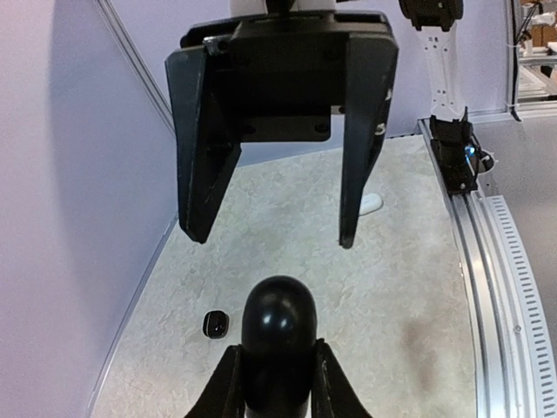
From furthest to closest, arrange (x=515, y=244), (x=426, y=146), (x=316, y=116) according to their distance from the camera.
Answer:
(x=426, y=146) → (x=515, y=244) → (x=316, y=116)

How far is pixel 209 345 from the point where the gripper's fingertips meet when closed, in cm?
47.6

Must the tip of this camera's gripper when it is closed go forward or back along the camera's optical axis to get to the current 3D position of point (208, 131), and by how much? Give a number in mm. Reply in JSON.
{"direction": "forward", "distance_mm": 25}

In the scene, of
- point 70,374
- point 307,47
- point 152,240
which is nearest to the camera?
point 307,47

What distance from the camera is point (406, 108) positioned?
74.9cm

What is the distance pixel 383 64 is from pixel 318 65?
3.1 centimetres

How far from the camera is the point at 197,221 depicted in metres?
0.11

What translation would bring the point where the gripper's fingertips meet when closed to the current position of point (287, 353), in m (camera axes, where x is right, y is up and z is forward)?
(0.003, 0.009, -0.013)

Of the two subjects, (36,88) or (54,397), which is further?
(36,88)

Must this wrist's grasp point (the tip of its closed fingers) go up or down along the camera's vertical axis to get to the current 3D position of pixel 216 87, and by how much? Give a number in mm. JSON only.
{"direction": "up", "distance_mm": 106}

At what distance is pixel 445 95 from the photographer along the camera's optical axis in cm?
44.8

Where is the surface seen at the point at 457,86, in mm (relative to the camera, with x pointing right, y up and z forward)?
(321, 210, 430)

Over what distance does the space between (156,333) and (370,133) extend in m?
0.62

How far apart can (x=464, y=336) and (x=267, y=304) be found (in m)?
0.42

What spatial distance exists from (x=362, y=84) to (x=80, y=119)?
0.73 m

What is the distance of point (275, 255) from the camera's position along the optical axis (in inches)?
23.87

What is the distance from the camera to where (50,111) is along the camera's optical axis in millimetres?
515

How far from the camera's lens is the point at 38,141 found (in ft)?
1.60

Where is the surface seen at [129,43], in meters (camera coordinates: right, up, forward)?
(-0.440, 0.485, 0.724)

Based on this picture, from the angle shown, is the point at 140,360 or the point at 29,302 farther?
the point at 140,360

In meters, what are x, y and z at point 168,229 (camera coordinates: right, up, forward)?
(-0.318, -0.072, 0.837)

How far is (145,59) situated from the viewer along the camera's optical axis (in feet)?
2.54

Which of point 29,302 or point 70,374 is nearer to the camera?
point 29,302

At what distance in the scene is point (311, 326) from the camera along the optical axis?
0.09 m

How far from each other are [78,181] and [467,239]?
32.39 inches

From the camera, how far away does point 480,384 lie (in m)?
0.29

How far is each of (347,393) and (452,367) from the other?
393 mm
